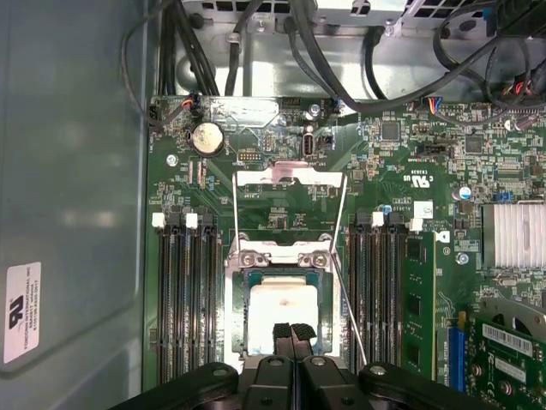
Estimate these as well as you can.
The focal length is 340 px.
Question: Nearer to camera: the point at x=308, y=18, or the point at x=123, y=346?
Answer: the point at x=308, y=18

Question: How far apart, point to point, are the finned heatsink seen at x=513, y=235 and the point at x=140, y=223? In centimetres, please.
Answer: 24.1 centimeters

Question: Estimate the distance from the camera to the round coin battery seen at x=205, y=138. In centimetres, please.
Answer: 22.1 centimeters

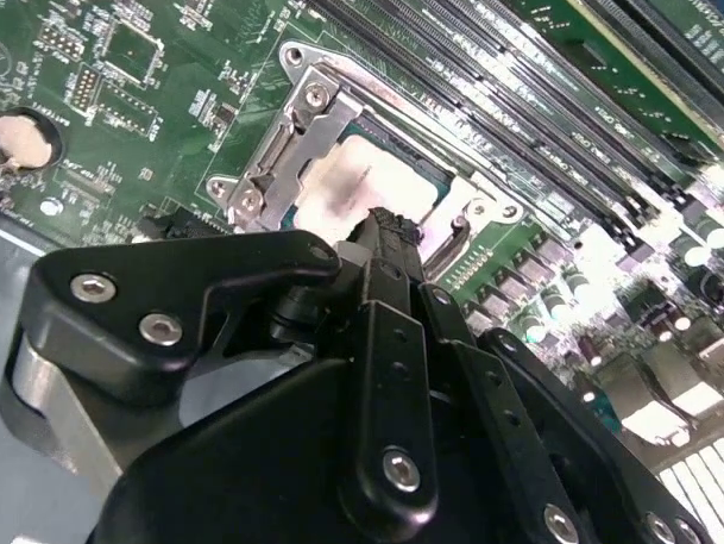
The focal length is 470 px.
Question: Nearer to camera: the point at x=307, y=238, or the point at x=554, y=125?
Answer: the point at x=307, y=238

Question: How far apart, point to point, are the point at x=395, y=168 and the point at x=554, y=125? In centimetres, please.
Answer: 5.5 centimeters

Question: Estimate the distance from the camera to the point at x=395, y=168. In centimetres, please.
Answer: 16.2 centimeters

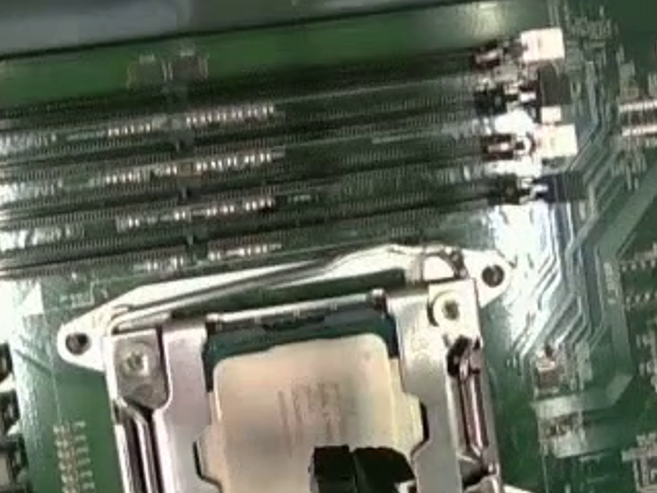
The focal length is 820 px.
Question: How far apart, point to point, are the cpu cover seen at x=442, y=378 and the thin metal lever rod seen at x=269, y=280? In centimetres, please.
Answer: 4.4 centimeters

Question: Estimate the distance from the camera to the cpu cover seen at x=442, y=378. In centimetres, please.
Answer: 18.5 centimeters

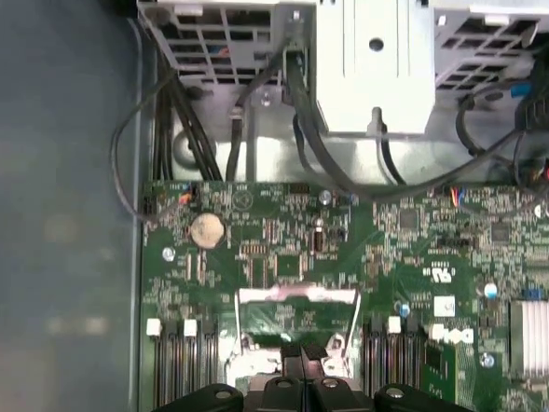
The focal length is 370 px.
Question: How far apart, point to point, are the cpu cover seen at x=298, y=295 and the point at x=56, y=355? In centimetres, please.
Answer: 12.9 centimeters

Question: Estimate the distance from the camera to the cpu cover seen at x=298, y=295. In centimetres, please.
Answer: 22.2 centimeters

